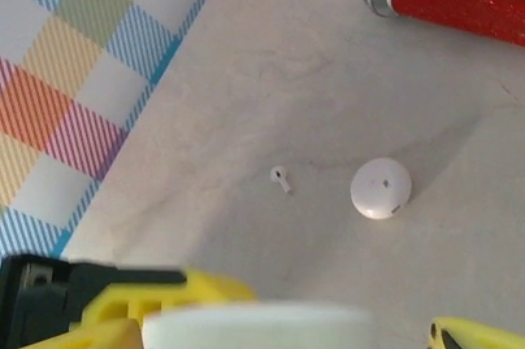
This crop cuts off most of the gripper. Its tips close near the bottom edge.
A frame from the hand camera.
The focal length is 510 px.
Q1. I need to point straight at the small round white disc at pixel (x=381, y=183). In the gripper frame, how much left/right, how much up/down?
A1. right by 8 centimetres, then down by 12 centimetres

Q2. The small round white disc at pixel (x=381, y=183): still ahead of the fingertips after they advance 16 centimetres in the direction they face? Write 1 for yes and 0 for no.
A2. 1

